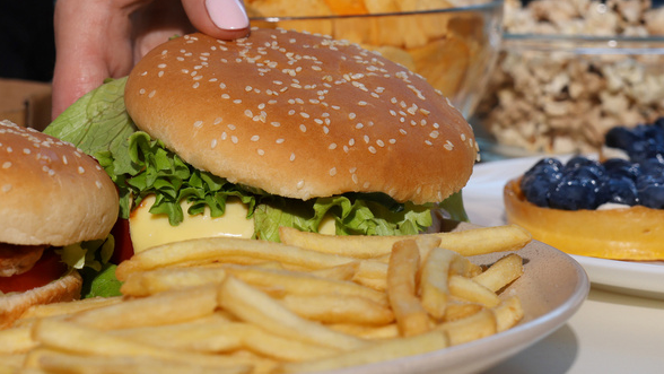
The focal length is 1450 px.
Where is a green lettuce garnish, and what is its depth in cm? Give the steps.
Location: (210, 190)
Edge pixels: (45, 130), (424, 227)
Apparent span = sqrt((424 - 45)**2 + (227 - 130)**2) = 391 px
Actual span ~ 12.6 cm
Distance = focal length * actual span / apparent span = 1450 * 12.6 / 391 = 46.7 cm
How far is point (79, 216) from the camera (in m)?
0.42
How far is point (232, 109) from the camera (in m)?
0.45
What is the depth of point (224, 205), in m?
0.46
